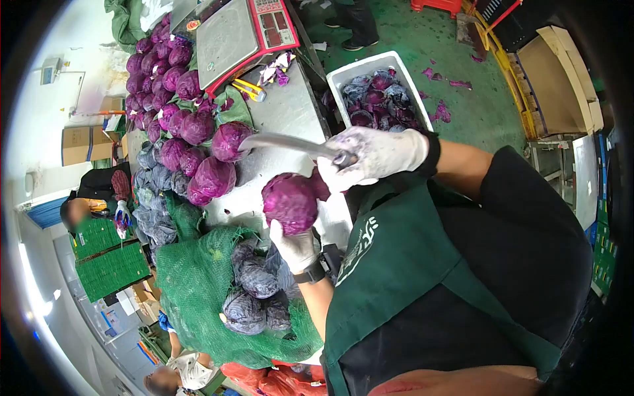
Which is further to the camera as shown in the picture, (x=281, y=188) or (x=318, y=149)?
(x=281, y=188)

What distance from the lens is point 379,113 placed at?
938mm

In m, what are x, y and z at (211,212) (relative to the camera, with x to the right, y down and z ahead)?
(-0.379, 0.068, 0.682)

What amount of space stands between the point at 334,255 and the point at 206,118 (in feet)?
1.740

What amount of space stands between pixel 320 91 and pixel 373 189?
0.774m

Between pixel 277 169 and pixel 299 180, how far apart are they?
0.745ft

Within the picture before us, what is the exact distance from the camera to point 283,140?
174 mm

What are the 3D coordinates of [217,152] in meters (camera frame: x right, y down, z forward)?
(-0.241, -0.106, 0.464)

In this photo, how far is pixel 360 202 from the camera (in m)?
0.530

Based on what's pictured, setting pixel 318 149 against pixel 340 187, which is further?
pixel 340 187

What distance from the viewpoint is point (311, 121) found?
1.613 feet

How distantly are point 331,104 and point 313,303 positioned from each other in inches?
38.31

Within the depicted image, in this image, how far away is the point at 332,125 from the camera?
3.476 feet

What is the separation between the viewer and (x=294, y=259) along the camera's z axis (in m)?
0.371

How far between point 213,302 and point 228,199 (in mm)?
345

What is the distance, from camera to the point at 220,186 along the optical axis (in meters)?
0.510

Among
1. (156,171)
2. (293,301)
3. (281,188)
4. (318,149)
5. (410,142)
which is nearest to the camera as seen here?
(318,149)

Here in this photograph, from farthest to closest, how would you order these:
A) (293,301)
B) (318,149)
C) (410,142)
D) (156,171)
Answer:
(156,171) → (293,301) → (410,142) → (318,149)

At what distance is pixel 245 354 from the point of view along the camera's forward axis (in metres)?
0.630

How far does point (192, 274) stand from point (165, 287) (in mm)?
153

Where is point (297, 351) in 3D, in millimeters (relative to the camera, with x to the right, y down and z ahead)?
(-55, 531, 530)

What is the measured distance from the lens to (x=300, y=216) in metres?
0.333
